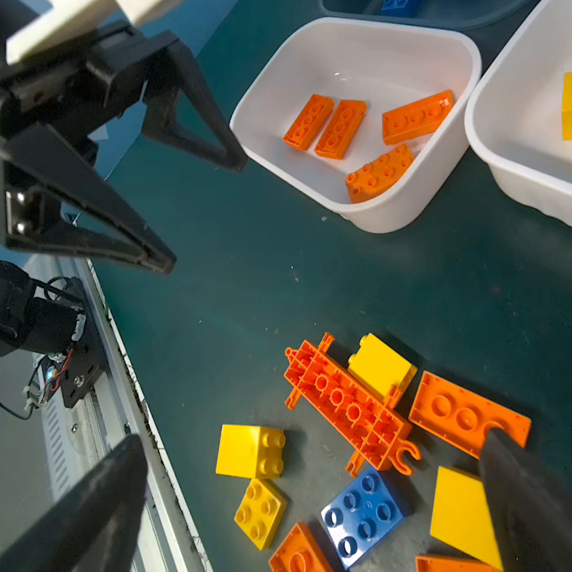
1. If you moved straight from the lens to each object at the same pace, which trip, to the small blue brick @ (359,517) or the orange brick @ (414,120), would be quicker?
The small blue brick
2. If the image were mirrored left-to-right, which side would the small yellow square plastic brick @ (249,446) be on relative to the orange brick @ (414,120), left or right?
Right
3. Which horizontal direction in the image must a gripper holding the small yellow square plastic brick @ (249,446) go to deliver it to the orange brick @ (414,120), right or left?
Right
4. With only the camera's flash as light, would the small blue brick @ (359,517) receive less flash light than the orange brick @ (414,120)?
No
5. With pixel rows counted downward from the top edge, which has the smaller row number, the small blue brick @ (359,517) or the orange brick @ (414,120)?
The orange brick
